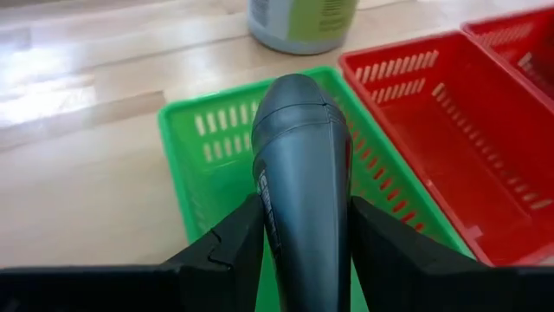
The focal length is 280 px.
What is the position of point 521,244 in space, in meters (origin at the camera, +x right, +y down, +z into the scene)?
(0.164, 0.058, 0.187)

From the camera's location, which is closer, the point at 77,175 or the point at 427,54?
the point at 77,175

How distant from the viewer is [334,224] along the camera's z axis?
3.31 inches

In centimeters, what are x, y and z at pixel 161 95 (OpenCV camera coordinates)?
(-10.0, -5.3, 23.6)

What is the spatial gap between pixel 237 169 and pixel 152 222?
0.07 m

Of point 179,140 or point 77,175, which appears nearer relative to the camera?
point 179,140

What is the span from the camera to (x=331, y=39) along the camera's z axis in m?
0.27

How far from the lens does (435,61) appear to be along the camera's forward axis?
228 mm

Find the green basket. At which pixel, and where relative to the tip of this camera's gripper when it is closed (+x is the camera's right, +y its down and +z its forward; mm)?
(209, 139), offset (-55, -31, 71)

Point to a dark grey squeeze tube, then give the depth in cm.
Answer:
(299,156), 8.8 cm

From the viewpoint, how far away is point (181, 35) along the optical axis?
0.909 feet

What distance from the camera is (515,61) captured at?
28.0 cm

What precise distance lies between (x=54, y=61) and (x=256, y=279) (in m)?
0.28

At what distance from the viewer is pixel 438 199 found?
5.41 inches

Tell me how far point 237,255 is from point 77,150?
0.20 metres

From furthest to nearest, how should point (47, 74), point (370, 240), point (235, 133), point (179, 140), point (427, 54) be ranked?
point (47, 74) > point (427, 54) > point (235, 133) > point (179, 140) > point (370, 240)

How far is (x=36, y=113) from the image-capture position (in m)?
0.22

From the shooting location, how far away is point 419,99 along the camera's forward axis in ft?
0.82

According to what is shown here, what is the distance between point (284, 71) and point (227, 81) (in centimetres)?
5.4
